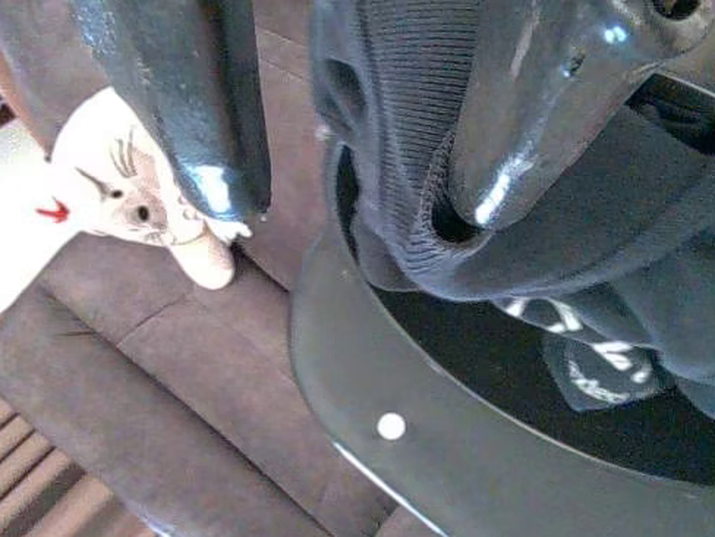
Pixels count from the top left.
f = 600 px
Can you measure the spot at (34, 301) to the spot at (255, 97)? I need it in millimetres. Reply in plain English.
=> I get 967 mm.
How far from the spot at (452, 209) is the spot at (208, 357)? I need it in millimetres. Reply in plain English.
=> Close to 818 mm.
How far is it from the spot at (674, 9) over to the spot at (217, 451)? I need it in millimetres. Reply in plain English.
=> approx 888 mm
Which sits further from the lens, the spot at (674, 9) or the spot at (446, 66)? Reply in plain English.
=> the spot at (446, 66)
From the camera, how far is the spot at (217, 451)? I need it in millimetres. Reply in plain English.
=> I'd say 864 mm.
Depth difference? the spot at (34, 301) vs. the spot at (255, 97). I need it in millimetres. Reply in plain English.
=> Estimated 834 mm.
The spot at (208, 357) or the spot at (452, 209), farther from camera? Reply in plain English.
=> That would be the spot at (208, 357).
